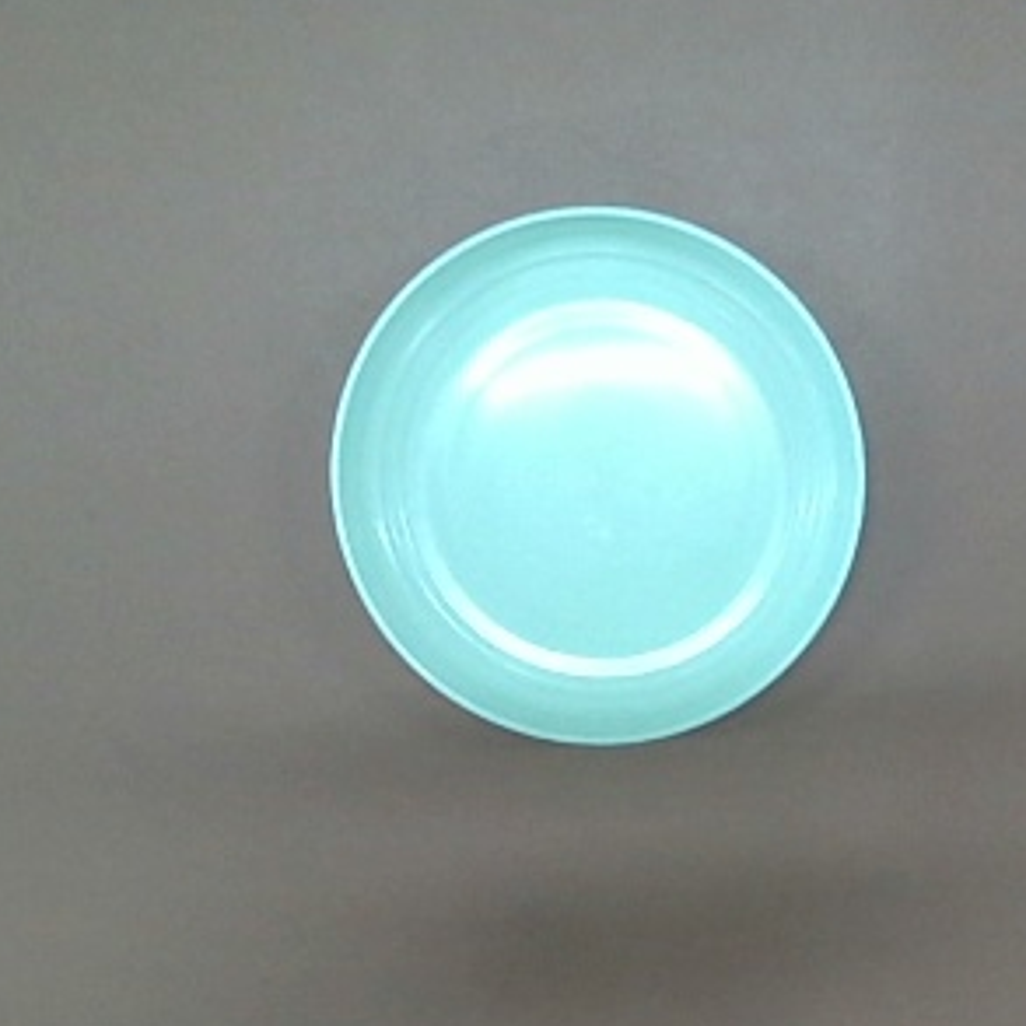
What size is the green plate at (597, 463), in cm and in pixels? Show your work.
Physical size ≈ 19.8 cm
Opposite edges: (598, 208), (598, 744)
Size in the image = 744 - 208 = 536 px
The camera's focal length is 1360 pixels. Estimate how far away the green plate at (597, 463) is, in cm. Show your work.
Distance = focal length × physical size / size in the image = 1360 × 19.8 / 536 = 50.2 cm
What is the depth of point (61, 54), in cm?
49.7
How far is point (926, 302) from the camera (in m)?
0.516
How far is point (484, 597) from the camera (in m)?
0.529
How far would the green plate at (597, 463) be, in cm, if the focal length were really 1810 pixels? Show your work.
Distance = focal length × physical size / size in the image = 1810 × 19.8 / 536 = 66.9 cm
